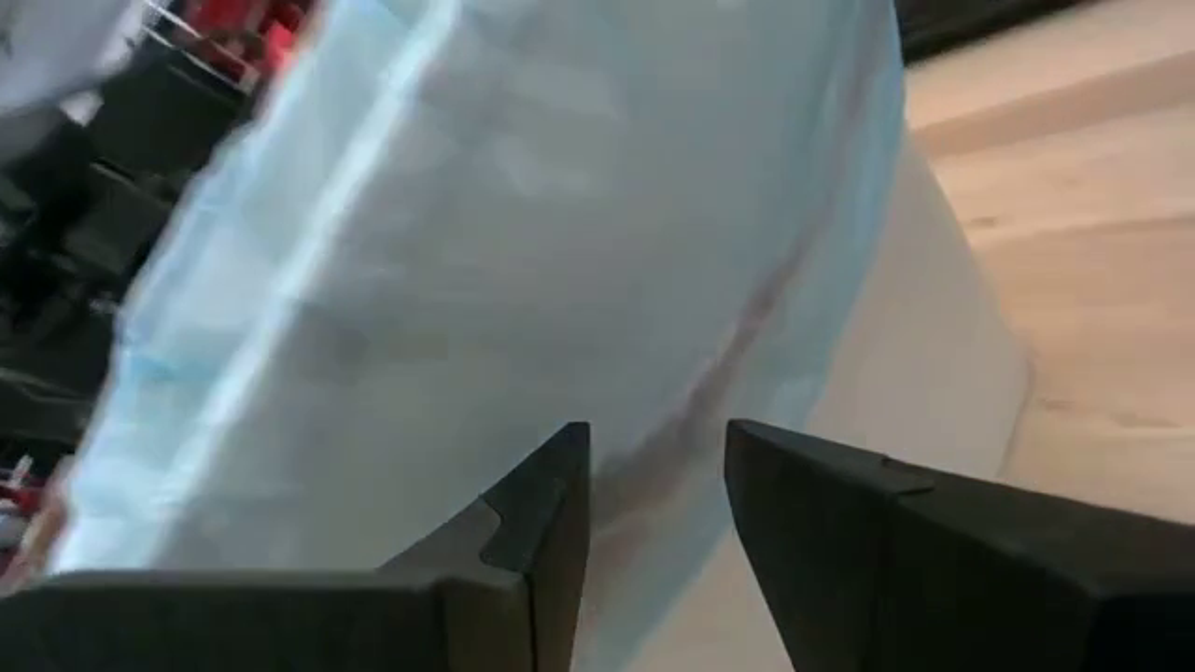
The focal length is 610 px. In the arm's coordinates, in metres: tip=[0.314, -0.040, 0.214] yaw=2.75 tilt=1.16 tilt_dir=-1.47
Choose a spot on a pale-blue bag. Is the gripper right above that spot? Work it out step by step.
Pale-blue bag: at (467, 280)
Spot straight below the gripper: (1047, 600)
Gap right in the picture ≈ -0.001 m
Gap up in the picture ≈ 0.015 m
Picture right, in the arm's axes = (cos(yaw), sin(yaw)) = (cos(2.75), sin(2.75)) = (-0.924, 0.382)
Picture up, in the arm's axes = (-sin(yaw), cos(yaw)) = (-0.382, -0.924)
Move = gap right × picture right + gap up × picture up = -0.001 × (-0.924, 0.382) + 0.015 × (-0.382, -0.924) = (-0.005, -0.014) m
Target = tip + move = (0.314, -0.040) + (-0.005, -0.014) = (0.309, -0.054) m
Length of the move = √((-0.005)² + (-0.014)²) = 0.015 m
Lined up (within 0.02 m)? 0.015 < 0.02, so yes
